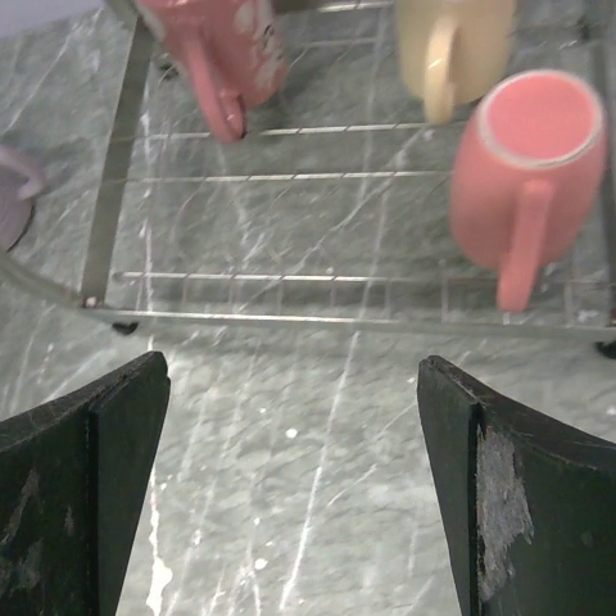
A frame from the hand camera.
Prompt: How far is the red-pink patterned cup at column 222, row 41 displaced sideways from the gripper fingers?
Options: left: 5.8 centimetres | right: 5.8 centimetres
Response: left: 5.8 centimetres

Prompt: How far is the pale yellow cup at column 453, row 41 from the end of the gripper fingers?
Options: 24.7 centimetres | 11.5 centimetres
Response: 24.7 centimetres

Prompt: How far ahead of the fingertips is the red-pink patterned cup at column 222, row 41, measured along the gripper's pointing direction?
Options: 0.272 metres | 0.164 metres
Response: 0.272 metres

